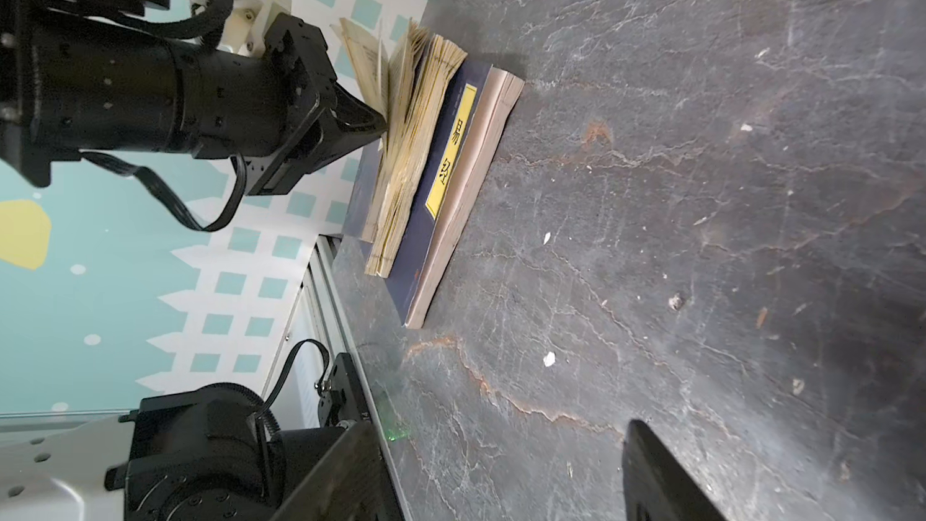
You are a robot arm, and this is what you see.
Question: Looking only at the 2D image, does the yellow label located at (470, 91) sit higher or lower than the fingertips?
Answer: higher

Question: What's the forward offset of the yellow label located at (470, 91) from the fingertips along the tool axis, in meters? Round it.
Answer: 0.24 m

